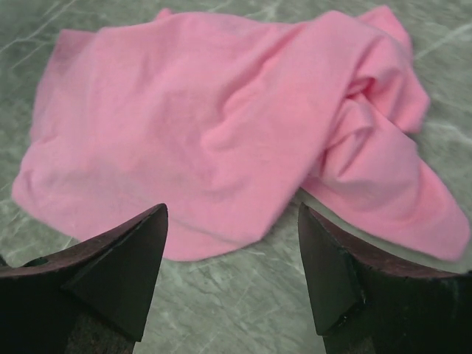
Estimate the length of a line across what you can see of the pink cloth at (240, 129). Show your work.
Actual span ≈ 23.3 cm
Endpoints: (240, 16), (240, 247)
Span in the image = 247 - 16 = 231 px
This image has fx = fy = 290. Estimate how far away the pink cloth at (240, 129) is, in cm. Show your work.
Depth = focal length · actual span / span in the image = 290 · 23.3 / 231 = 29.3 cm
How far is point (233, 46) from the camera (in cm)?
27.8
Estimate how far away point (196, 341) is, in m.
0.32
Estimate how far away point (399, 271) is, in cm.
6.7
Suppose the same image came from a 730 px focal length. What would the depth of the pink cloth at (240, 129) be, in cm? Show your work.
Depth = focal length · actual span / span in the image = 730 · 23.3 / 231 = 73.6 cm
